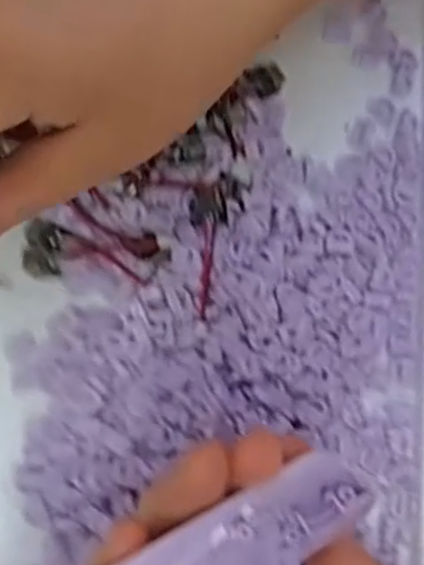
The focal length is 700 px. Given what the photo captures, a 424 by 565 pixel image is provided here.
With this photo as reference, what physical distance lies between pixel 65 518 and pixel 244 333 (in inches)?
3.32

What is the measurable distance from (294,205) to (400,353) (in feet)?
0.209

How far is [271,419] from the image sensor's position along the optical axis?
0.238m

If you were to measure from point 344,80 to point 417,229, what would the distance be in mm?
62

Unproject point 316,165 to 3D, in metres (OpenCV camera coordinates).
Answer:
(0.038, -0.044, 0.263)

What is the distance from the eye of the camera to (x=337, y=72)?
26.9cm

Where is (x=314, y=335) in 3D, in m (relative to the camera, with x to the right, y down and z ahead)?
(0.035, 0.018, 0.251)

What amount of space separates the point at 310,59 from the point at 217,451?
6.31 inches

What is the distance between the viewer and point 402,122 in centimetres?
27.0

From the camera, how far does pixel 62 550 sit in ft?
0.760

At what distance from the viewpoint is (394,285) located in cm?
26.1

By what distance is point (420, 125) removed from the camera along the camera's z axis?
27.1 cm

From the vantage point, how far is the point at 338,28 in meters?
0.270

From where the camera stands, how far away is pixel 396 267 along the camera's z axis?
0.262m

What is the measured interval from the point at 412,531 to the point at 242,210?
0.121 m

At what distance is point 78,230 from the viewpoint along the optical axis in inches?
9.55

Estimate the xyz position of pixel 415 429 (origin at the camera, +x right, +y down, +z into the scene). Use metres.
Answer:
(0.068, 0.049, 0.255)

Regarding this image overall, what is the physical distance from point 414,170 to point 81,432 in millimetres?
152
